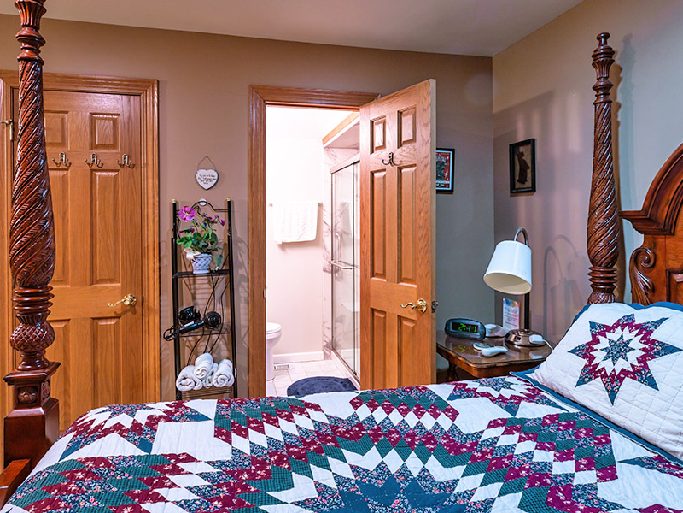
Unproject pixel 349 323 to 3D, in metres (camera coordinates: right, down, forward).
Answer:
(0.07, 0.63, 4.22)

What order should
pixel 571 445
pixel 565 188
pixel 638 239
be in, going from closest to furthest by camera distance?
pixel 571 445, pixel 638 239, pixel 565 188

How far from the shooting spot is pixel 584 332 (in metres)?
1.65

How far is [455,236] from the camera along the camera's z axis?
316 centimetres

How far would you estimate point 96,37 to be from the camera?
2570 mm

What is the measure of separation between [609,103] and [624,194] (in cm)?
44

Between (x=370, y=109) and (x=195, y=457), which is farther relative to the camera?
(x=370, y=109)

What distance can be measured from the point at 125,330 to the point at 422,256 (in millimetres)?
1830

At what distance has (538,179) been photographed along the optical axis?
9.15 ft

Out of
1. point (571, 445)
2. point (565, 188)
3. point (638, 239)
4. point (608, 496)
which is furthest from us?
point (565, 188)

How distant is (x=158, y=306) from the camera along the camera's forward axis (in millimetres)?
2697

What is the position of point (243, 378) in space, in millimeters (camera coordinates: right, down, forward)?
(-634, 787, 2864)

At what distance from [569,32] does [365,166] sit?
1.38m

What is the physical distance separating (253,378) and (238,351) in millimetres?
196

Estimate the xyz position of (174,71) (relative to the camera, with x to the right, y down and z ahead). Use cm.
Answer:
(-102, -113, 270)

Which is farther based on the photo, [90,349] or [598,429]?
[90,349]

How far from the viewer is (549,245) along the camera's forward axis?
8.86ft

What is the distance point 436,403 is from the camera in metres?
1.56

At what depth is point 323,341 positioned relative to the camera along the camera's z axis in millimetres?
4816

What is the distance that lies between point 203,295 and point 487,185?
2097 mm

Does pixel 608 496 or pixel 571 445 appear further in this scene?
pixel 571 445

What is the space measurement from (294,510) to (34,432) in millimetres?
986

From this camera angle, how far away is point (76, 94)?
2.56m
